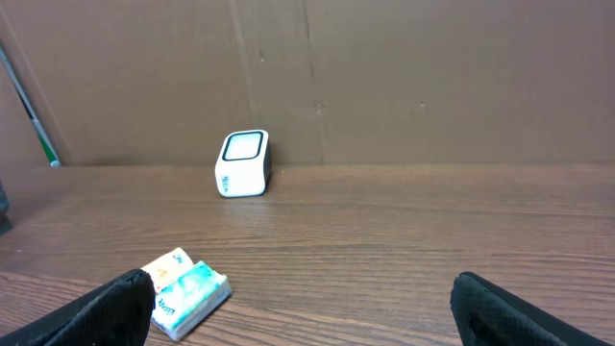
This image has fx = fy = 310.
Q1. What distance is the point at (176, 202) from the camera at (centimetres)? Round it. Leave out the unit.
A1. 59

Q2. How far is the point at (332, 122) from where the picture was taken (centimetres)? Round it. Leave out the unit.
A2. 62

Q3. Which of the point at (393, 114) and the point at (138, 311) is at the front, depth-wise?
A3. point at (138, 311)

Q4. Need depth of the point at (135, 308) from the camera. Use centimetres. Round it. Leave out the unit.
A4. 9

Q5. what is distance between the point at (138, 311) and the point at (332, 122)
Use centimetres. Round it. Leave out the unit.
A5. 56

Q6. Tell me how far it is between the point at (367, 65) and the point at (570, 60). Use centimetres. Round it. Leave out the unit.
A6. 31

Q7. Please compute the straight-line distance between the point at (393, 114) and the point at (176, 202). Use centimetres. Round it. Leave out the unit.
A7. 44

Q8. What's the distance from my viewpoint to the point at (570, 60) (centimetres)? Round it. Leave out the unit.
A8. 47

